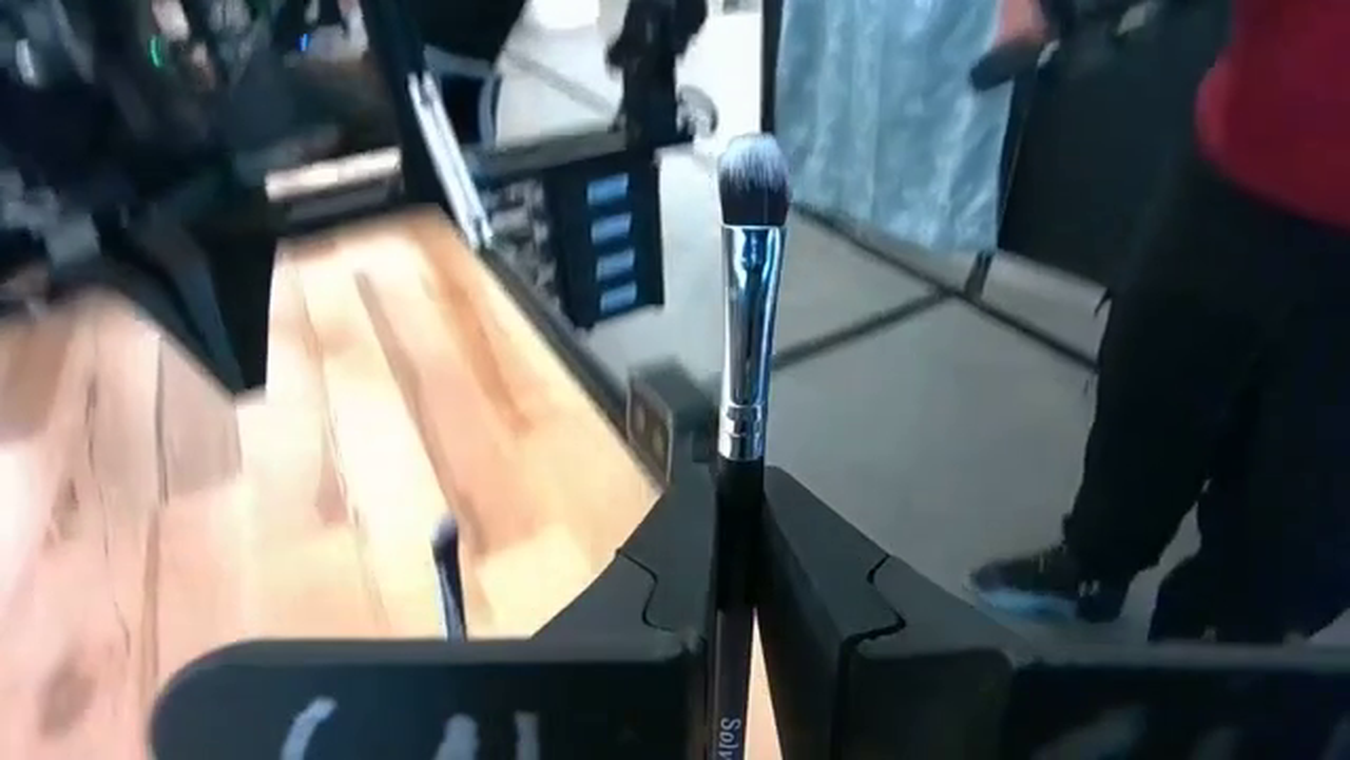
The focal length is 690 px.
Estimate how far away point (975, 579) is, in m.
1.27
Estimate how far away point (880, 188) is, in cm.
228.1
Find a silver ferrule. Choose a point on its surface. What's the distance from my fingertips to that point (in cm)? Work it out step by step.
Where the fingertips would meet: at (743, 504), depth ≈ 11.0 cm
Silver ferrule: at (751, 243), depth ≈ 8.4 cm
Forward = object depth − fingertip depth = 8.4 − 11.0 = -2.6 cm
Right of the fingertips ≈ -0.1 cm
Down from the fingertips ≈ -3.6 cm
Total distance = √(forward² + right² + down²) = √((-2.6)² + (-0.1)² + (-3.6)²) = 4.4 cm
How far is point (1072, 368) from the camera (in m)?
1.77
